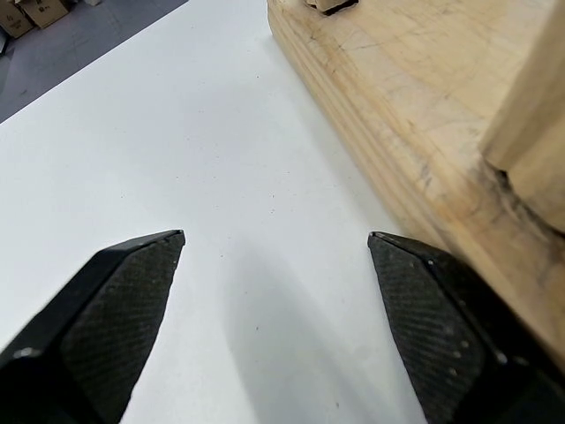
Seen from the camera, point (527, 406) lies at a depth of four inches.
